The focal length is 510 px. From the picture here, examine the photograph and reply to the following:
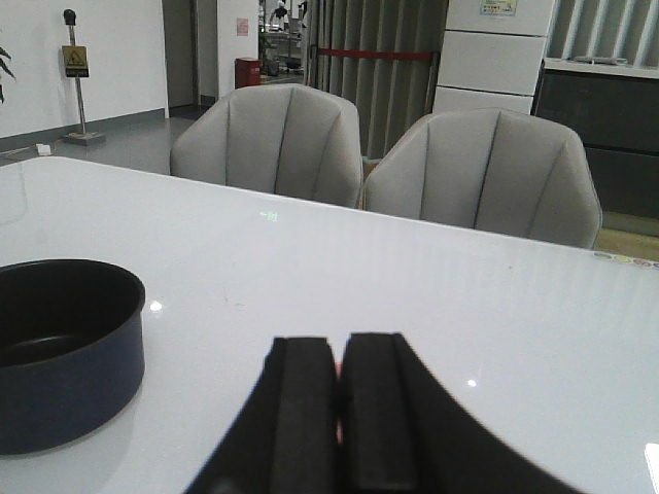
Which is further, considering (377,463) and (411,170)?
(411,170)

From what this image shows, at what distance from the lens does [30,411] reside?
36.6 centimetres

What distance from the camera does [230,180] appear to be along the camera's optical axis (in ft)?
4.22

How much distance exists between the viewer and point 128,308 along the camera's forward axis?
0.49m

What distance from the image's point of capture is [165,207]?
35.09 inches

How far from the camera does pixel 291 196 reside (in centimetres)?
126.9

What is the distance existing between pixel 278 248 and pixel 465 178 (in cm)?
56.8

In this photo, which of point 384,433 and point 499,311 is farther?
point 499,311

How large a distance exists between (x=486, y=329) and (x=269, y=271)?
0.951 feet

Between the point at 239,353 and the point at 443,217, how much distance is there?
75.7 cm

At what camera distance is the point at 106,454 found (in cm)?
39.1

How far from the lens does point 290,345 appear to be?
0.372 feet

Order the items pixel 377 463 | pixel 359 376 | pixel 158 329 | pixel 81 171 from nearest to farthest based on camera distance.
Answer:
pixel 377 463 → pixel 359 376 → pixel 158 329 → pixel 81 171

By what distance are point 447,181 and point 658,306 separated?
0.55 m

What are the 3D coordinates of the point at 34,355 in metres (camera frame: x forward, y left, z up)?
(0.488, 0.278, -0.115)

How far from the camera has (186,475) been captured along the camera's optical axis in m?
0.38

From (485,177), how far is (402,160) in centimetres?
19.4

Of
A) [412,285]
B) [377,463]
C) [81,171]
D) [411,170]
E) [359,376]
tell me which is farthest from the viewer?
[411,170]

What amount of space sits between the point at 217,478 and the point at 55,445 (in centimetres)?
39.2

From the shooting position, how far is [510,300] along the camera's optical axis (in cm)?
66.3

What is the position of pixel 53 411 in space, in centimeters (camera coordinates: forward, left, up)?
(37.4, 20.0, -12.9)

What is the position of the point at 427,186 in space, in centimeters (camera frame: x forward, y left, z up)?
(115.9, -23.2, 11.0)

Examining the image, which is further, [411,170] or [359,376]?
[411,170]
